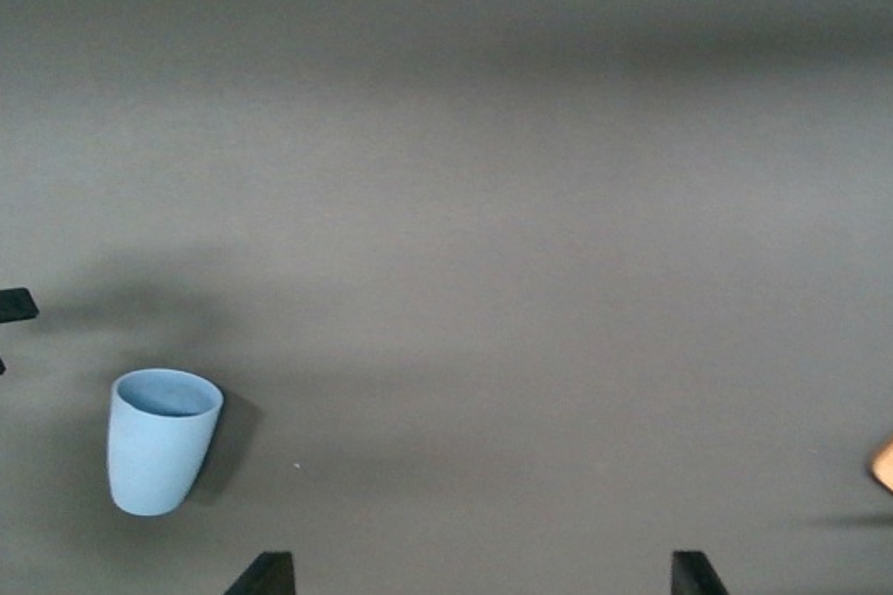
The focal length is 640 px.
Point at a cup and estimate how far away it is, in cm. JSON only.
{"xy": [164, 410], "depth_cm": 54.0}
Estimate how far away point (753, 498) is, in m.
0.522
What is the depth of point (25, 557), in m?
0.616
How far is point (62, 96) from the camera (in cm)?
51.8
